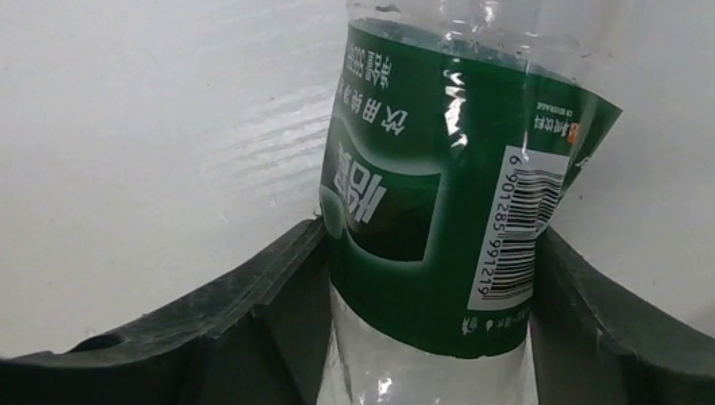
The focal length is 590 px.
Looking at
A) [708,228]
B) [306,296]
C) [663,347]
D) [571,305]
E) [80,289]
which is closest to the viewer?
[663,347]

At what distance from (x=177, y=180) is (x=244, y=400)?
0.131 meters

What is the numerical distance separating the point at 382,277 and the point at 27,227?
0.489ft

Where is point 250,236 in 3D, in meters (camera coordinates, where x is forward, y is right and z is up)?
(0.201, -0.034, -0.011)

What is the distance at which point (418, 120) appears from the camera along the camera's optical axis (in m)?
0.110

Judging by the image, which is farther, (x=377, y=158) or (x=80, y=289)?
(x=80, y=289)

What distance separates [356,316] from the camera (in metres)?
0.129

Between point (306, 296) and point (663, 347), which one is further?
point (306, 296)

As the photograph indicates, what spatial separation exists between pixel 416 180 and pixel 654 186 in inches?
3.89

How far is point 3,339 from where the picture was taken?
227 millimetres

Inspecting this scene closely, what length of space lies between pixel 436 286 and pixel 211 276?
10.9 centimetres

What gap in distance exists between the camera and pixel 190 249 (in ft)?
0.675

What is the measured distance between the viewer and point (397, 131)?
11.3cm

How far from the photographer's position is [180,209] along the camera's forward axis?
0.204 metres

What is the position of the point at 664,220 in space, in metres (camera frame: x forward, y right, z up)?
(0.172, 0.096, -0.006)

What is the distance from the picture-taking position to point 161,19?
0.192 metres

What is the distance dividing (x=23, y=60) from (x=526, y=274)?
176mm

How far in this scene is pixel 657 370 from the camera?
5.4 centimetres

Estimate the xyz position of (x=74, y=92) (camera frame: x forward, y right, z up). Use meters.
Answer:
(0.203, -0.090, 0.036)

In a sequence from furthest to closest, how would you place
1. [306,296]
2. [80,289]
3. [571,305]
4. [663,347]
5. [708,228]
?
[80,289]
[708,228]
[306,296]
[571,305]
[663,347]

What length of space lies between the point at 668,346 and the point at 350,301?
0.073 metres

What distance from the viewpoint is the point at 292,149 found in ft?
0.629

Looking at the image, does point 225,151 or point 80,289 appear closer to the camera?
point 225,151
